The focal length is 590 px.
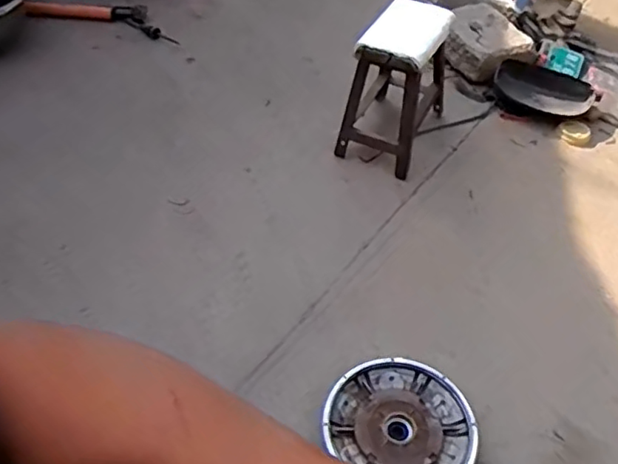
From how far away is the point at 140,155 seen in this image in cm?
117.9

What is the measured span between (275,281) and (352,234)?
0.170 m

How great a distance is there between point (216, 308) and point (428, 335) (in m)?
0.343

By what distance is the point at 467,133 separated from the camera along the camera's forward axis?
4.149ft

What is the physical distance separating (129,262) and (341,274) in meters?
0.360

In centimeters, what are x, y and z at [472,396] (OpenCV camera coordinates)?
(24.3, 24.3, 85.7)

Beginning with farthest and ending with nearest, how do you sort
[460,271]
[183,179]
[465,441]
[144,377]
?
[183,179] → [460,271] → [465,441] → [144,377]

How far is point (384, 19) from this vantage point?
1075 mm

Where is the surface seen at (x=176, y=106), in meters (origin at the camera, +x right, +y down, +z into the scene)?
(-0.287, -0.273, 1.292)

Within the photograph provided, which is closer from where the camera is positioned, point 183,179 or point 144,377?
point 144,377

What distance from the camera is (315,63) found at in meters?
1.399

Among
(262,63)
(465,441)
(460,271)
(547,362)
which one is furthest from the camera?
(262,63)

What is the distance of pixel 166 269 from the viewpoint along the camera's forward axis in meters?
1.007

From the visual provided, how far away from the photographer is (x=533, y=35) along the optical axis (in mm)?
1441

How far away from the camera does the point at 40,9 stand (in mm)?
1425

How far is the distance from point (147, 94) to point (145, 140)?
5.60 inches

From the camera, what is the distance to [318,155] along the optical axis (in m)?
1.200

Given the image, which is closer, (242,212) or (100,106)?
(242,212)

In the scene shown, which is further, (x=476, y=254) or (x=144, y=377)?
(x=476, y=254)

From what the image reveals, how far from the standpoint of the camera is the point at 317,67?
139.5 cm

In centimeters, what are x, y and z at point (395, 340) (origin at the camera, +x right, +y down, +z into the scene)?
(13.5, 17.0, 91.1)

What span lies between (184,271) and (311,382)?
12.17 inches

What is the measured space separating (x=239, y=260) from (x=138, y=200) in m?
0.225
